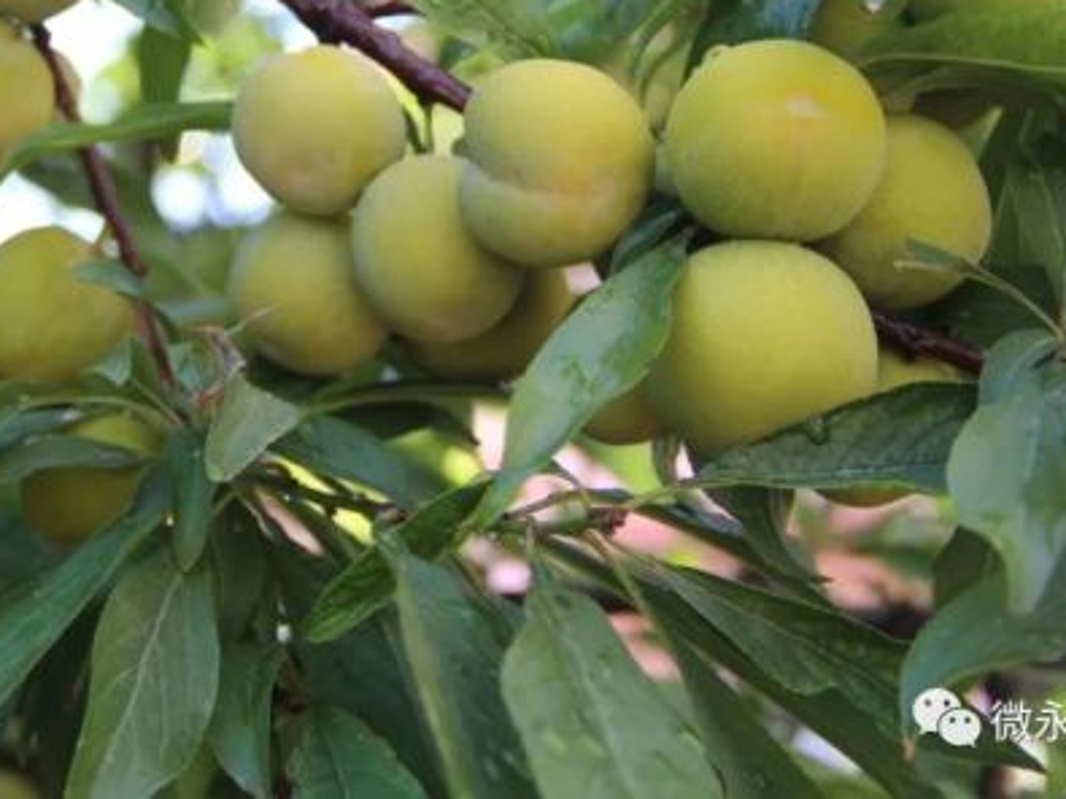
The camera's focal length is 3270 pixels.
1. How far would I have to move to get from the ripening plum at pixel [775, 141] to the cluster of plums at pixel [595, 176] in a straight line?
about 3.8 centimetres
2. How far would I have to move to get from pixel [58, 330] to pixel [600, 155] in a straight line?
about 14.1 centimetres
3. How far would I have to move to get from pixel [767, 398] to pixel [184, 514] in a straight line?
about 10.6 centimetres
